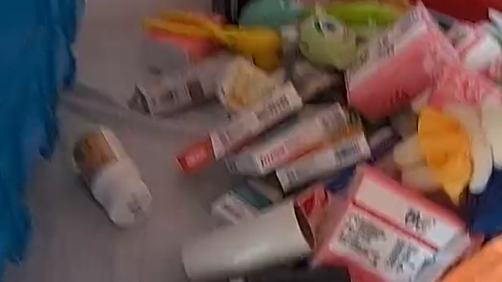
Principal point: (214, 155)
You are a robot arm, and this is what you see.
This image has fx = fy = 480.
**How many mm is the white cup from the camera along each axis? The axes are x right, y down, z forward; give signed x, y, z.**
(27, 75, 381)

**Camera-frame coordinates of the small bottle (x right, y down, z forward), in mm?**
(-98, 21, 461)

